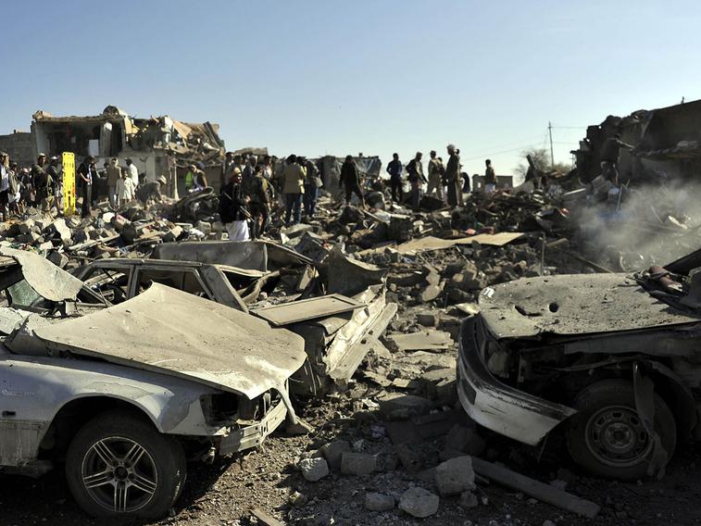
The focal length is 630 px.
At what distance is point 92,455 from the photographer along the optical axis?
3.50 metres

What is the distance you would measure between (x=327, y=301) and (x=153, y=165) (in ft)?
102

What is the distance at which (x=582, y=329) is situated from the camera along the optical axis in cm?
411

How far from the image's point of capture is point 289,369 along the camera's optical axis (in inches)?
168

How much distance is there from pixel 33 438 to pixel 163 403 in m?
0.77

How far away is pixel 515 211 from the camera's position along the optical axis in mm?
15819

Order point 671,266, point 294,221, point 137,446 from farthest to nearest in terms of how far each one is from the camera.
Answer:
point 294,221
point 671,266
point 137,446

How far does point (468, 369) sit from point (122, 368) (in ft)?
7.53

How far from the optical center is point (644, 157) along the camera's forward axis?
47.7ft

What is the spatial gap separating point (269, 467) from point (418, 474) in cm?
100

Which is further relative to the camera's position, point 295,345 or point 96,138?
point 96,138

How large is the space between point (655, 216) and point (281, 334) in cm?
993

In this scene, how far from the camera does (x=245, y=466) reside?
14.0 feet

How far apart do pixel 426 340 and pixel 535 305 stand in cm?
293

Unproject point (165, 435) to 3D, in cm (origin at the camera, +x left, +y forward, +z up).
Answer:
(104, 350, -97)

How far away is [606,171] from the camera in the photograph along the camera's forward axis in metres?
16.3

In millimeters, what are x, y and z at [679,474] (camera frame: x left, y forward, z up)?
(-2140, 4208, -1380)

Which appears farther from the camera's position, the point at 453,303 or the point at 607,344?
the point at 453,303

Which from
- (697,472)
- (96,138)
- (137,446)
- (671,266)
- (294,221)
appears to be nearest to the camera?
(137,446)

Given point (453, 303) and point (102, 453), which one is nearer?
point (102, 453)

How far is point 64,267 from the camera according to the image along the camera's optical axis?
39.7 feet

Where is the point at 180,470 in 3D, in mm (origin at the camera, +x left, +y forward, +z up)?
(959, 3517, -1170)

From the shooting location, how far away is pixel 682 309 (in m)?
4.28
